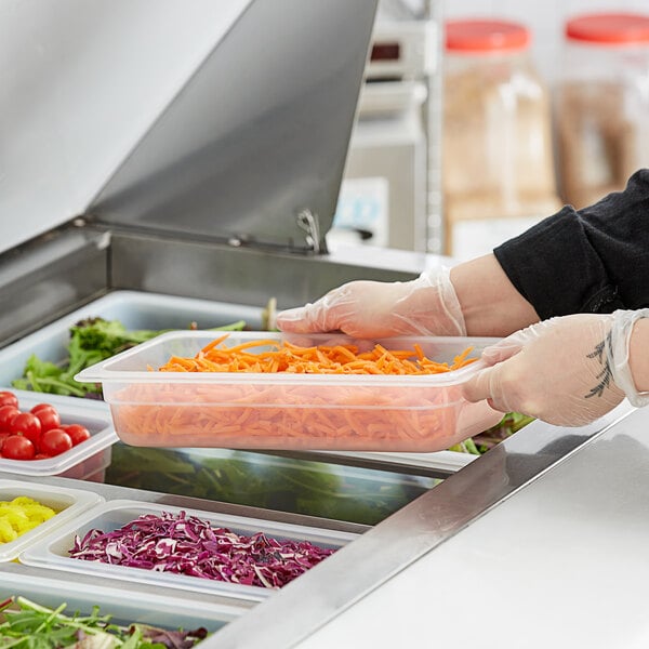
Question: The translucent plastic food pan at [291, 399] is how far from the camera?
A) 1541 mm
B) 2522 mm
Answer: A)

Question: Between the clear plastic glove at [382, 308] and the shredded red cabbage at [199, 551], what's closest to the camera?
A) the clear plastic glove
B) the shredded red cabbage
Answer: B)

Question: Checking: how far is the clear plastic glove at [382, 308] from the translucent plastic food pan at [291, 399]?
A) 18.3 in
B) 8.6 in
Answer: B)

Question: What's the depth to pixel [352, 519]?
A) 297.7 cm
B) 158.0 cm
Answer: B)

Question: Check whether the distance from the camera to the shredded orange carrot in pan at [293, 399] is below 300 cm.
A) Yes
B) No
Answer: A)

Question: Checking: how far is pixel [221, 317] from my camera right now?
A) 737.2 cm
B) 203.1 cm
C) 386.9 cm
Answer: B)

